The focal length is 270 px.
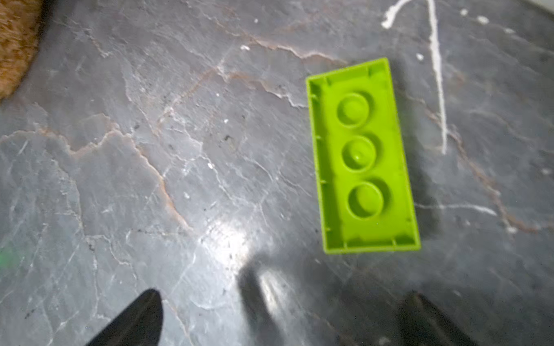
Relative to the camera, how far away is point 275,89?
0.13 m

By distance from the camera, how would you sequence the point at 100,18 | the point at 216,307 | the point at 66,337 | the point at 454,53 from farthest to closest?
the point at 100,18, the point at 66,337, the point at 216,307, the point at 454,53

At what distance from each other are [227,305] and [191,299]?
19 mm

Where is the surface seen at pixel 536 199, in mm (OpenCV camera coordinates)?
(86, 8, 89)

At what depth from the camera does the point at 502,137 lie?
0.09 metres

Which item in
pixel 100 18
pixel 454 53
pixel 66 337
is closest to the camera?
pixel 454 53

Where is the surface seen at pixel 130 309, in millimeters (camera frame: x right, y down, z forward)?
(-44, 38, 89)

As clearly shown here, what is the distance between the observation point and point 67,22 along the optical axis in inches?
7.69

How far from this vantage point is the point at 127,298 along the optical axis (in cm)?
14.8

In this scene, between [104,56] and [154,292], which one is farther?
[104,56]

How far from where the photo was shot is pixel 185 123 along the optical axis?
14.6 centimetres

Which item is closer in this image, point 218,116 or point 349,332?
point 349,332

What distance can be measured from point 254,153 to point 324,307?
67 mm

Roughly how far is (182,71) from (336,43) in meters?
0.09

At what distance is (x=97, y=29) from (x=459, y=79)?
0.22m

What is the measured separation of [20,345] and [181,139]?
0.15 meters

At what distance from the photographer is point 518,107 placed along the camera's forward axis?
9.2cm

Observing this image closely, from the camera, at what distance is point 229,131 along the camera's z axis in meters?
0.14

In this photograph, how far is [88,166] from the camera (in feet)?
0.56

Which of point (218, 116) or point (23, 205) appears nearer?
point (218, 116)

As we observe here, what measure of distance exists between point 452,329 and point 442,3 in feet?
0.36

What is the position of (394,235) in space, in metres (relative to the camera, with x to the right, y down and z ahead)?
(0.040, 0.019, 0.094)

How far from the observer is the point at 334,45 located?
0.392 feet
